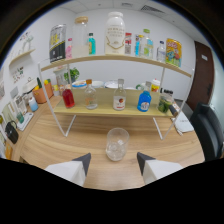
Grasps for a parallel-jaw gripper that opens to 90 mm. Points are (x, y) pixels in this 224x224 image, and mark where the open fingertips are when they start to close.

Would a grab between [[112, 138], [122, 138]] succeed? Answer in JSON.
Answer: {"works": false, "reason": "too_narrow"}

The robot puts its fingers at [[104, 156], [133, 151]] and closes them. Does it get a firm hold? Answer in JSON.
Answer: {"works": false, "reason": "slips"}

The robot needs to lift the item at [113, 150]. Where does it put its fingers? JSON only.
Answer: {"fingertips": [[104, 140], [131, 143]]}

